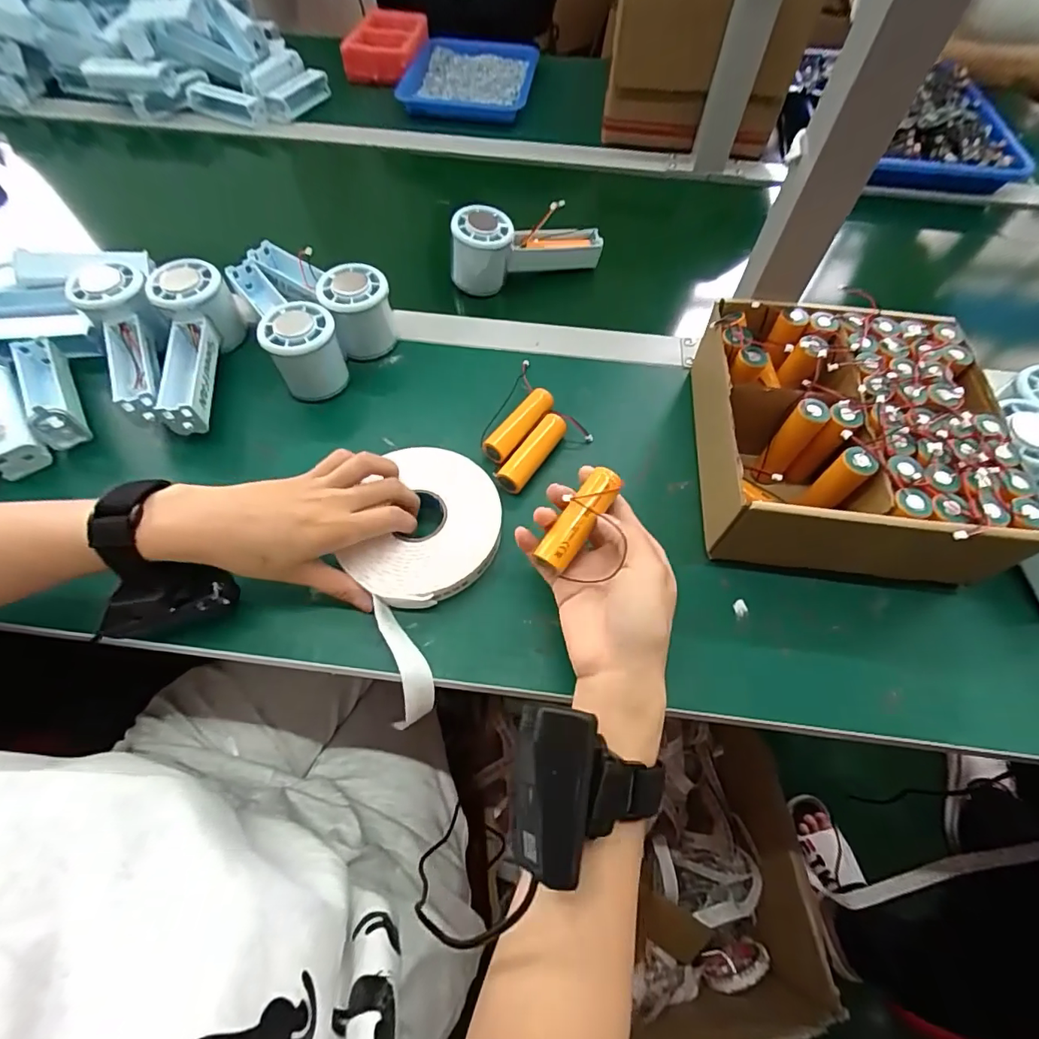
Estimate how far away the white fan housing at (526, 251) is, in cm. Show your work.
Edges: (450, 249), (602, 249)
Physical span ≈ 15.3 cm
Span in pixels = 602 − 450 = 152 px
Focal length ≈ 500 px
Distance = focal length × physical span ÷ span in pixels = 500 × 15.3 ÷ 152 = 50.3 cm
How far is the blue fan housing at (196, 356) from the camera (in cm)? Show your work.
Edges: (189, 258), (204, 434)
Physical span ≈ 14.6 cm
Span in pixels = √((204 − 189)² + (434 − 258)²) = 177 px
Distance = focal length × physical span ÷ span in pixels = 500 × 14.6 ÷ 177 = 41.2 cm
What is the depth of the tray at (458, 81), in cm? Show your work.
Edges: (401, 77), (530, 89)
Physical span ≈ 19.2 cm
Span in pixels = √((530 − 401)² + (89 − 77)²) = 130 px
Distance = focal length × physical span ÷ span in pixels = 500 × 19.2 ÷ 130 = 73.8 cm
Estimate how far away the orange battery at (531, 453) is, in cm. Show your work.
Edges: (561, 417), (503, 488)
Physical span ≈ 7.3 cm
Span in pixels = √((561 − 503)² + (488 − 417)²) = 92 px
Distance = focal length × physical span ÷ span in pixels = 500 × 7.3 ÷ 92 = 39.7 cm
